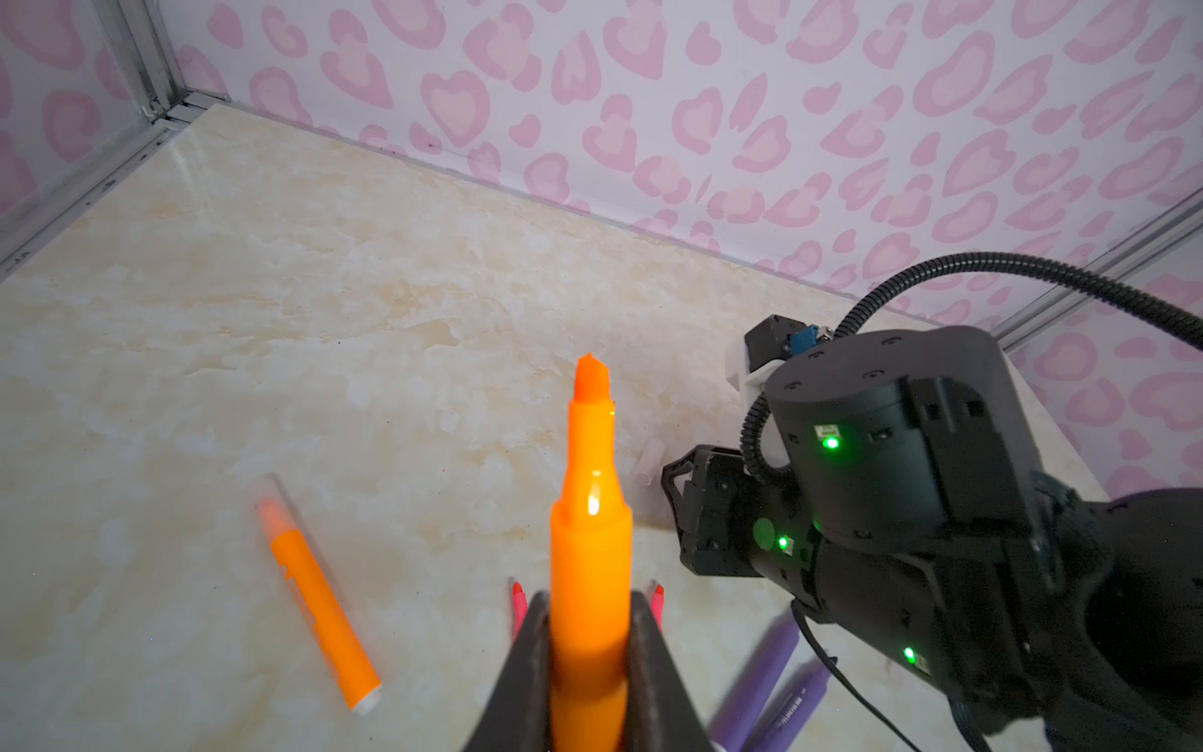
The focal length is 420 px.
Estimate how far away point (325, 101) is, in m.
0.461
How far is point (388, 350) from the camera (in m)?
0.332
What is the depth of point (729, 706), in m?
0.266
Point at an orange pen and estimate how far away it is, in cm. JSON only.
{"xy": [591, 512], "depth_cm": 6.9}
